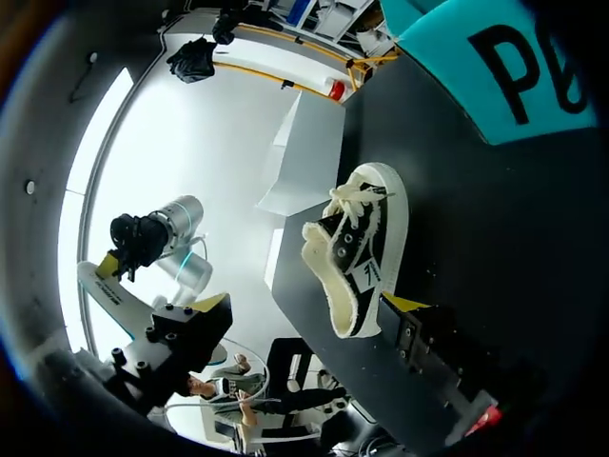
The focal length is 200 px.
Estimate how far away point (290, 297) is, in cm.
59.3
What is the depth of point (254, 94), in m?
1.523
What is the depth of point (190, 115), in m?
1.358
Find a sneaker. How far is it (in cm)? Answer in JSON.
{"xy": [354, 247], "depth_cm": 22.8}
